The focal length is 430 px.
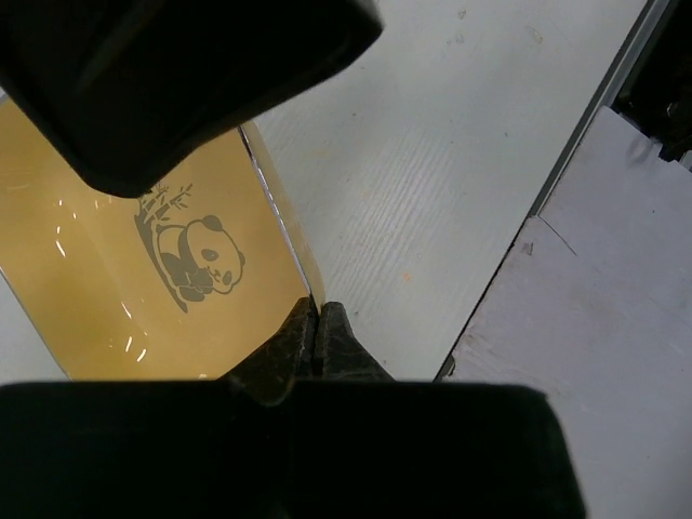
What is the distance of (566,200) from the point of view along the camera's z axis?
289 millimetres

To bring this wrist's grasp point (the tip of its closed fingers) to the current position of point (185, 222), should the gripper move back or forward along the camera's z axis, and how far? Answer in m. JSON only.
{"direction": "forward", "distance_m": 0.027}

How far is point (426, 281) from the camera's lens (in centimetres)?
27.9

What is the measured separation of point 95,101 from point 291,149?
19.0cm

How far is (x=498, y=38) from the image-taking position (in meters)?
0.274

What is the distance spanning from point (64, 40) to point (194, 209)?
0.110 m

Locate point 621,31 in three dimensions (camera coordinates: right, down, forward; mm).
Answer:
(194, -158, 287)

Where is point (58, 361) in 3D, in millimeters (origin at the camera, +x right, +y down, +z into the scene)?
(-129, 45, 194)

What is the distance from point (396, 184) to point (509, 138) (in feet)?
0.275

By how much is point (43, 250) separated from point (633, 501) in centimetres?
42.2

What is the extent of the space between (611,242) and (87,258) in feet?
1.070

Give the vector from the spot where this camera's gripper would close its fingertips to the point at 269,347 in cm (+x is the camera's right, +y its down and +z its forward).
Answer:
(-1.1, 0.3, -5.0)

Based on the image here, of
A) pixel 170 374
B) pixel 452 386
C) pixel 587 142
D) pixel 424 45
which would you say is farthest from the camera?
pixel 587 142

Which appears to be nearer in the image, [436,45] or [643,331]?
[436,45]

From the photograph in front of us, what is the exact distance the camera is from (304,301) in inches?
5.58

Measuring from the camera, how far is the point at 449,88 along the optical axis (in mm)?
271

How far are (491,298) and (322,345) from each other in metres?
0.215

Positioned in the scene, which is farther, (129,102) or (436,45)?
(436,45)

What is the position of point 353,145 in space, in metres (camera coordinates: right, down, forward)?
(0.009, -0.074, 0.265)

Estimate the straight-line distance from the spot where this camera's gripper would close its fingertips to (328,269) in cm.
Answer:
12.0

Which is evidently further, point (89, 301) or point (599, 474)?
point (599, 474)

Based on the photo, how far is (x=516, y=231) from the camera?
0.287 meters

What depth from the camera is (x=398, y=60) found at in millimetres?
265

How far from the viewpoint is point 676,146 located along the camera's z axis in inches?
11.58

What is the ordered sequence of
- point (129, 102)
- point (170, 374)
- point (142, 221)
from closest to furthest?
point (129, 102) → point (142, 221) → point (170, 374)

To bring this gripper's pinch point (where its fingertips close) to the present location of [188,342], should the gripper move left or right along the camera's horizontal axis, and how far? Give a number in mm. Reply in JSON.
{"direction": "left", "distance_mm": 64}

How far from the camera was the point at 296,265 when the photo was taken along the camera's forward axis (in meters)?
0.175
